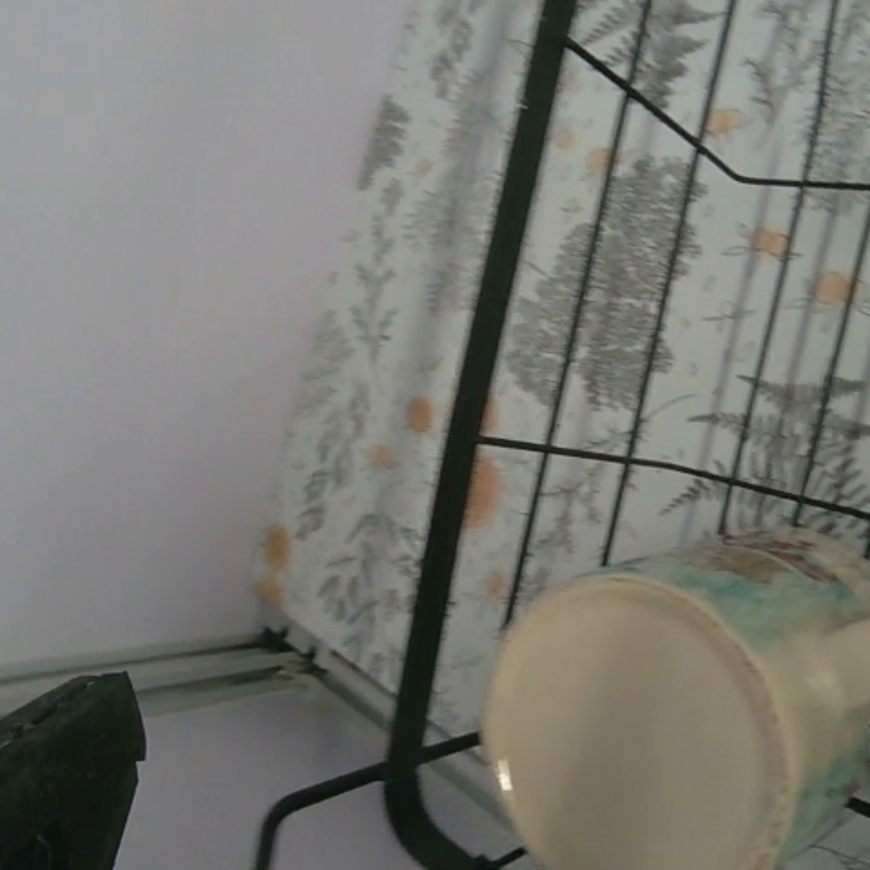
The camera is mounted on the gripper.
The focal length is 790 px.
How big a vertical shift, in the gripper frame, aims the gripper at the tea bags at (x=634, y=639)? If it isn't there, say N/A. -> N/A
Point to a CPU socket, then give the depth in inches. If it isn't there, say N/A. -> N/A
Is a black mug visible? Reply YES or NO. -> NO
